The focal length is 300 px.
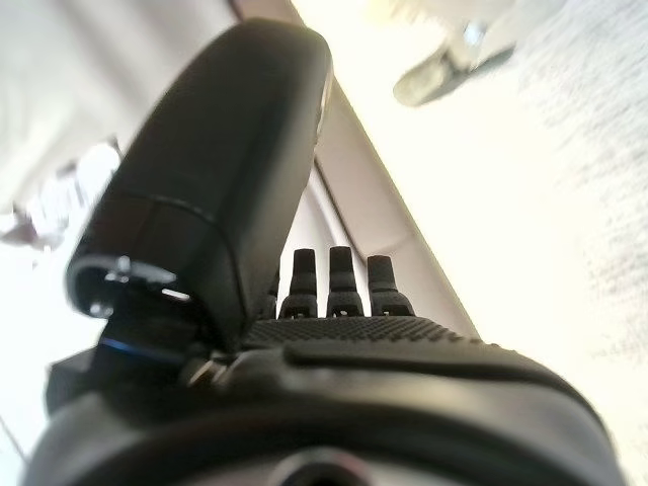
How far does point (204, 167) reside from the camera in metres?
0.055

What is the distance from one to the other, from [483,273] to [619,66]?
0.343 meters

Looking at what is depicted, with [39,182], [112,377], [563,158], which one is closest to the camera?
[112,377]

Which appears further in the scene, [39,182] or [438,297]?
[438,297]

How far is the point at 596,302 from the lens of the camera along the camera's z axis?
19.58 inches

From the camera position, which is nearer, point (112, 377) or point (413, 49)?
point (112, 377)

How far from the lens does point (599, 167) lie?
1.451 feet

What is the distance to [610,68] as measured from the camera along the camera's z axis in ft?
1.337

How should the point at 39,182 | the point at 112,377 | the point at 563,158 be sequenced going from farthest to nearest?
the point at 563,158
the point at 39,182
the point at 112,377

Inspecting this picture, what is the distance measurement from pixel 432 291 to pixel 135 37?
0.544 m

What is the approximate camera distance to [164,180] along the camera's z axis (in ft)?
0.177

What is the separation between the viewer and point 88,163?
13.28 inches

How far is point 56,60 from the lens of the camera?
1.147 feet

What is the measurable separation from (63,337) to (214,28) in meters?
0.439

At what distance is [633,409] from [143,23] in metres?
1.079

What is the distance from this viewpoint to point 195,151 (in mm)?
57

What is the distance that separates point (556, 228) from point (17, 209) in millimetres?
735

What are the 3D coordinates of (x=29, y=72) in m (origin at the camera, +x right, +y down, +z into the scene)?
(-0.312, -0.195, 0.350)

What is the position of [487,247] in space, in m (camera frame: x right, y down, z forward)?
(0.325, 0.012, 0.529)

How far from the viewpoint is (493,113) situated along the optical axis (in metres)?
0.481

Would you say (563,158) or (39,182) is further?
(563,158)

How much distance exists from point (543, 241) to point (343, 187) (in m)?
0.341

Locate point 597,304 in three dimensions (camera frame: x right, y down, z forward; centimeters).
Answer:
(49.2, 10.5, 49.8)
